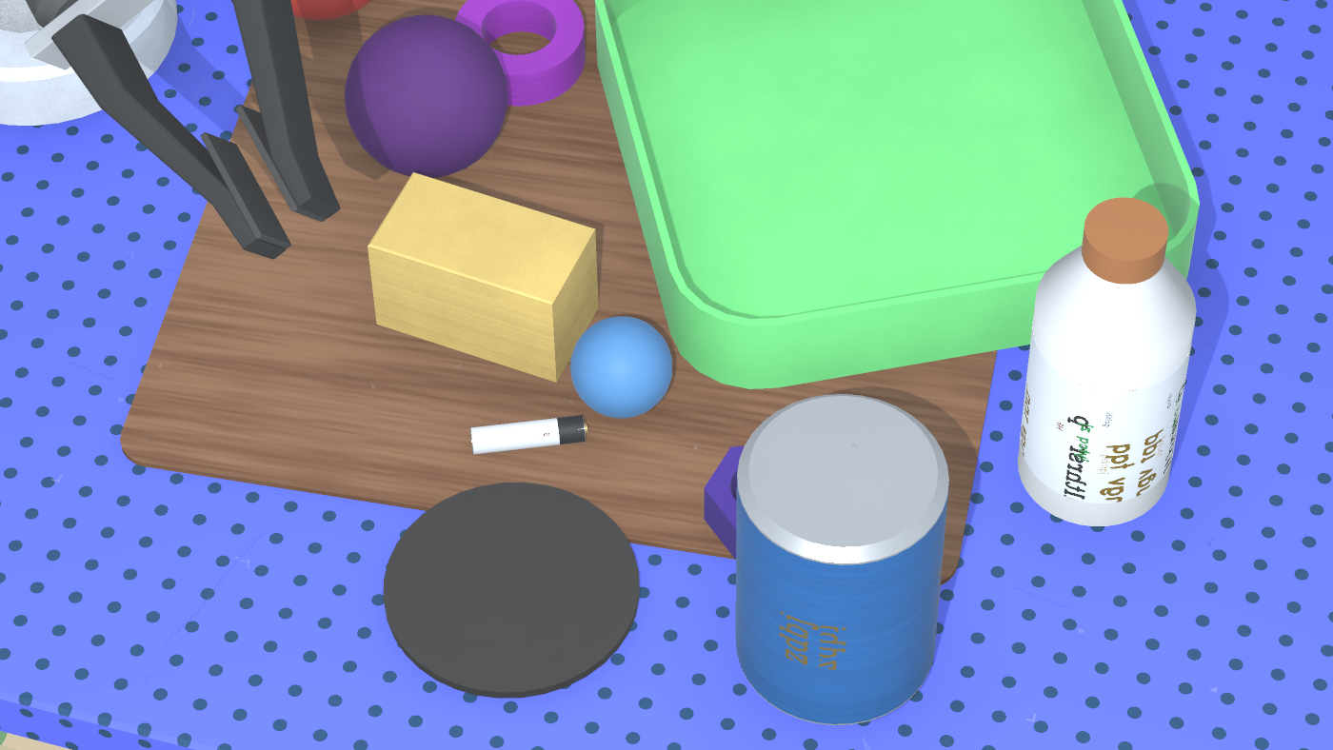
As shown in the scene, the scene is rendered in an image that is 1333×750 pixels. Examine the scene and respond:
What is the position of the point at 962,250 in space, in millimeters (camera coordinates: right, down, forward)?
(120, -50, 1434)

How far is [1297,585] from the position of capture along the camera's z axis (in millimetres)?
1336

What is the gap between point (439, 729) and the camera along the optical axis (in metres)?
1.300

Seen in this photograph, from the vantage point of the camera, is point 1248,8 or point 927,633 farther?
point 1248,8

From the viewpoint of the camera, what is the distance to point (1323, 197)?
4.780ft

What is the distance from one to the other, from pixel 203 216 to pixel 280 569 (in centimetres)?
18.2

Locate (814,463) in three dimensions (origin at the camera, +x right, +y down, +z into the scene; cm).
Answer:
(5.2, 3.1, 123.3)

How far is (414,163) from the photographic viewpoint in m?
1.431

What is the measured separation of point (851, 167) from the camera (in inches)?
57.57

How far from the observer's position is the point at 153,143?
41.63 inches

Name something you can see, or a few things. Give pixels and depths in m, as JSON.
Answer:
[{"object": "ball", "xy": [426, 96], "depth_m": 1.415}, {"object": "box", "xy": [484, 276], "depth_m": 1.367}]

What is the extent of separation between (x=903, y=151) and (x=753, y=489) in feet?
0.930

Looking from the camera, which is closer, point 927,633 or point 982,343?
point 927,633

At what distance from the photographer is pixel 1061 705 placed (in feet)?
4.276

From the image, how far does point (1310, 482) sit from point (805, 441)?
0.780 ft

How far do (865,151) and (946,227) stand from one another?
0.053m

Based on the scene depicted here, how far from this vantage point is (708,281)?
142.5 cm

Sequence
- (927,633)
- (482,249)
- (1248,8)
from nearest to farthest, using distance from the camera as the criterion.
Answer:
(927,633)
(482,249)
(1248,8)
